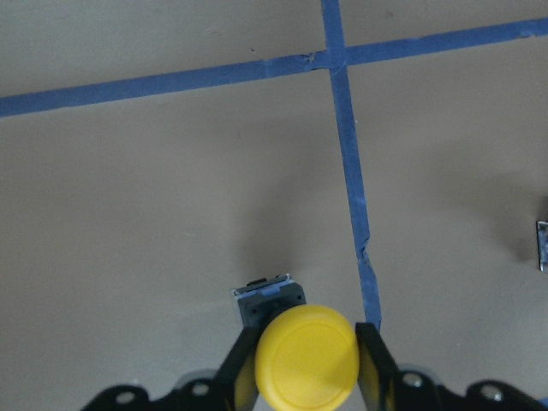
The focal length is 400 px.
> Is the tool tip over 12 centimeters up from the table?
No.
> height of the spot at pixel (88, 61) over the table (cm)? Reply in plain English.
Relative to the table, the height of the spot at pixel (88, 61) is 0.0 centimeters.
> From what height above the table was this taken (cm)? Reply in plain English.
The camera is 22.4 centimeters above the table.
